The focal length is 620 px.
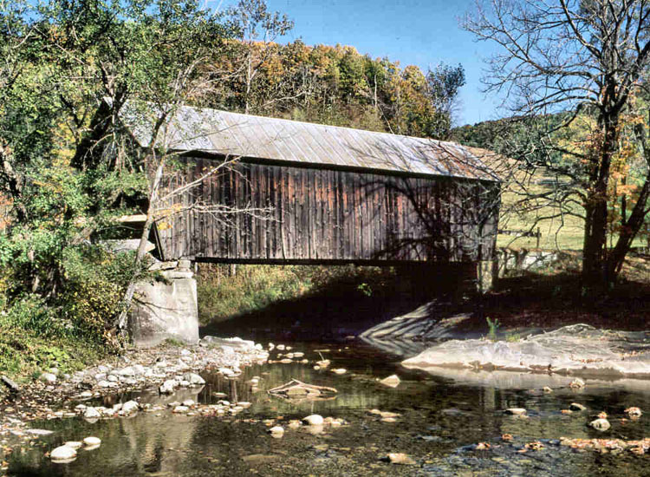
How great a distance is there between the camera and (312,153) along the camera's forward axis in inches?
701

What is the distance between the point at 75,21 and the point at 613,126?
498 inches

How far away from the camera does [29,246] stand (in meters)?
10.8

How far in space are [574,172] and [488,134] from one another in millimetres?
2530

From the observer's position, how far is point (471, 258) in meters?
20.3

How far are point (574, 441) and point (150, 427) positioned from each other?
4.69 meters

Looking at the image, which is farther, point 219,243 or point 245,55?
point 245,55

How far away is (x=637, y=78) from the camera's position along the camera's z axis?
15.6 meters

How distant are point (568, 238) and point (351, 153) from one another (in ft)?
46.9

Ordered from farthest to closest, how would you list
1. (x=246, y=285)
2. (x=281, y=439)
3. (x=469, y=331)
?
1. (x=246, y=285)
2. (x=469, y=331)
3. (x=281, y=439)

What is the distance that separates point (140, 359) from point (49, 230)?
2983 millimetres

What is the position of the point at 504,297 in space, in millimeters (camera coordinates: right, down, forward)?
(5640, 1862, 19500)

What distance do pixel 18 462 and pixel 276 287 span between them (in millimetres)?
19040

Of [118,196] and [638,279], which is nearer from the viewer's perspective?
[118,196]

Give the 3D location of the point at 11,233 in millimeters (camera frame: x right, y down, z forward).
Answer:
(-5630, -86, 11172)

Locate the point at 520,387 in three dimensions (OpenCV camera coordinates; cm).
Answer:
(318, 242, 1012)

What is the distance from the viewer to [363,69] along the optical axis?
48.9 m

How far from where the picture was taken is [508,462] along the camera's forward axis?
5.76m

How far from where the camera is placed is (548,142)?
1633 centimetres

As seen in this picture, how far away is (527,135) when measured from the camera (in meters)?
16.4

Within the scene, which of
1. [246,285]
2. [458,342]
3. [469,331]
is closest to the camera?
[458,342]

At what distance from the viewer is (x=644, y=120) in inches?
660

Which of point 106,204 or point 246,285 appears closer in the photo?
point 106,204
